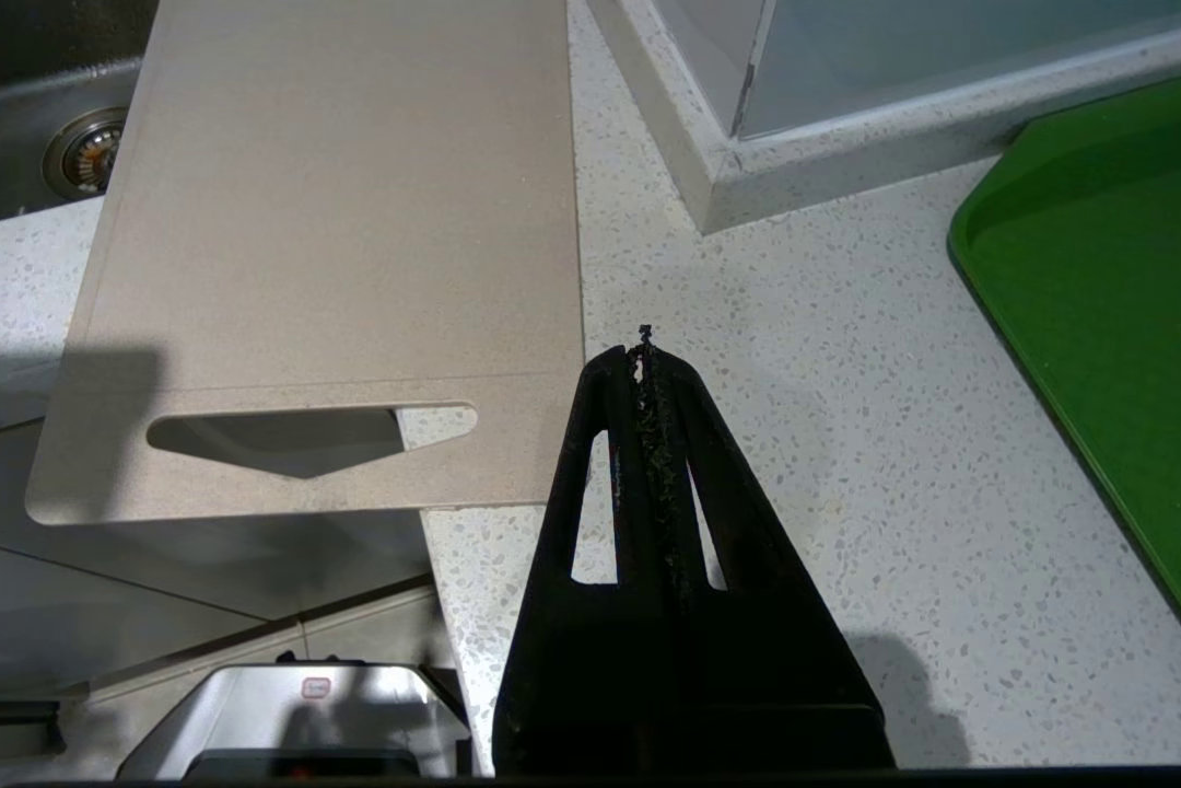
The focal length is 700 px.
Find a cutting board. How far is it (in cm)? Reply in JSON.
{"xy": [338, 220], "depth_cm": 36.5}
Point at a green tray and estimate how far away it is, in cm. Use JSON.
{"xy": [1136, 329], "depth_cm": 31.9}
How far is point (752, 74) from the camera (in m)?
0.297
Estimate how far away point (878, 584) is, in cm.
28.0
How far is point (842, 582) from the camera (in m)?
0.281
